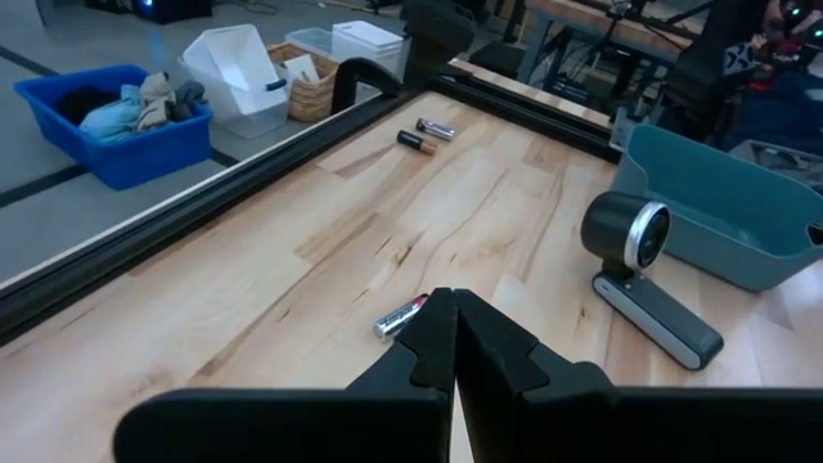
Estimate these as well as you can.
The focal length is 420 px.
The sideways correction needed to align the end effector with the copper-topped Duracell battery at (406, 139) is 22 mm to the left.
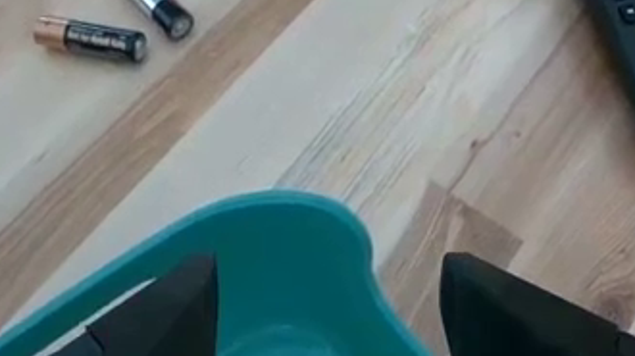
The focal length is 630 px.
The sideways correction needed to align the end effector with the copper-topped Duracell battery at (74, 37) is 96 mm to the left.
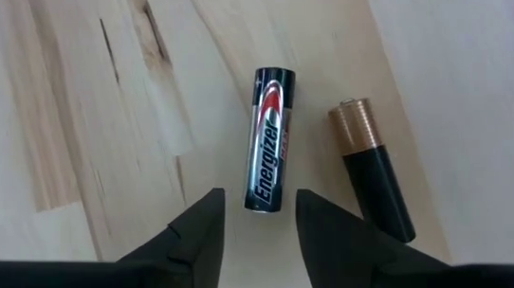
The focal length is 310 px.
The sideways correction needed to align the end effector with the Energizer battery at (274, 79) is 4 mm to the right.
